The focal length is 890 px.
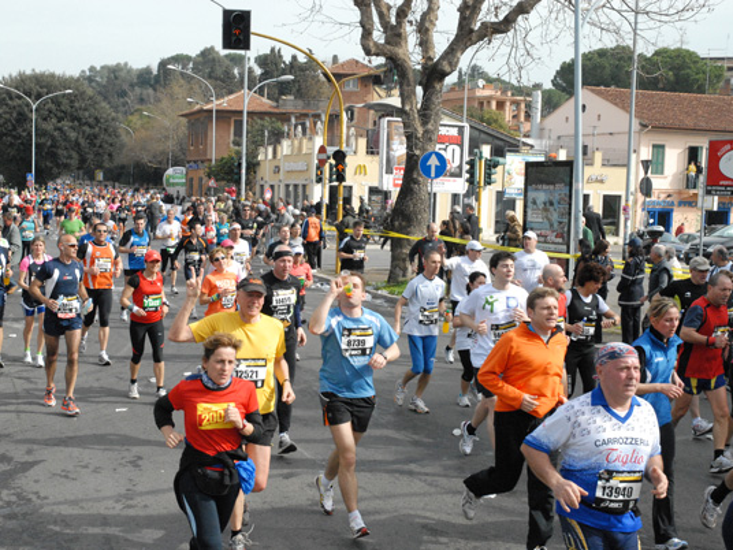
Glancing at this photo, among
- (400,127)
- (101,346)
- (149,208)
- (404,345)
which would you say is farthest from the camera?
(149,208)

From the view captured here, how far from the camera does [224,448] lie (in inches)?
198

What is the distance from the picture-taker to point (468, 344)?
9.58 m

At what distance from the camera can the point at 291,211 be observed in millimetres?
30611

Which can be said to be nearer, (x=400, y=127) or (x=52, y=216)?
(x=400, y=127)

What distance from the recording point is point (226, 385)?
5034 mm

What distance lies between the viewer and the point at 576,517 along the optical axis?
14.1ft

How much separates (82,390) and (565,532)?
746 centimetres

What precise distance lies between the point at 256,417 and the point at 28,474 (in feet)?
10.4

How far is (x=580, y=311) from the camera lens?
853 centimetres

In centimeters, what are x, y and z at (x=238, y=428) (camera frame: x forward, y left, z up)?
(501, 72, -87)

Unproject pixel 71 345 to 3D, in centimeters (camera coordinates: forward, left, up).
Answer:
(926, 309, -74)

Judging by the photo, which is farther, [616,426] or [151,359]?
[151,359]

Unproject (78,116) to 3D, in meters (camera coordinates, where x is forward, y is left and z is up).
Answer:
(77.13, 25.12, 13.78)

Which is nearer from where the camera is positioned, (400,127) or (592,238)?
(592,238)

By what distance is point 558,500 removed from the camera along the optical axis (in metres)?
4.19

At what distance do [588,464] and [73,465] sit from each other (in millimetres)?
4932

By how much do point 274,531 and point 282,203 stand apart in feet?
84.2

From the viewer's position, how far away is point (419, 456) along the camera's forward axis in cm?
804

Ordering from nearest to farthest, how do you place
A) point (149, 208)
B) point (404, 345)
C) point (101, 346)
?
1. point (101, 346)
2. point (404, 345)
3. point (149, 208)

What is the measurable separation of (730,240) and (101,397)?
23124 mm

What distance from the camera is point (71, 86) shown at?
254 ft

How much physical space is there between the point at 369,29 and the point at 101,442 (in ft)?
46.6
